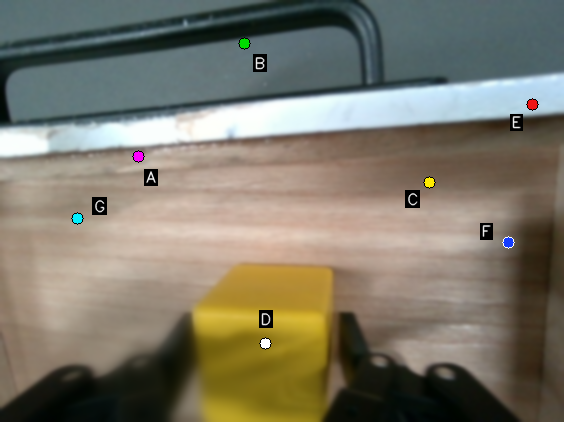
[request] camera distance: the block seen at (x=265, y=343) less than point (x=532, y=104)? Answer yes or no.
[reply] No.
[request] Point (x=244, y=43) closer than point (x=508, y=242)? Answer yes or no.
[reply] No.
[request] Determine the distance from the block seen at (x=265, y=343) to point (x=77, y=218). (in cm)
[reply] About 12.5 cm.
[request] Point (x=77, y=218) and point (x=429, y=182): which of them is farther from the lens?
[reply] Point (x=77, y=218).
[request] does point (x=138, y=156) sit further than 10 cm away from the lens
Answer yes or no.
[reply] Yes.
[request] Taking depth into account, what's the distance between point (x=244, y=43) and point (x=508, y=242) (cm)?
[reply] About 21.6 cm.
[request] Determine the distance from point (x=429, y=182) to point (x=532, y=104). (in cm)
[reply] About 7.3 cm.
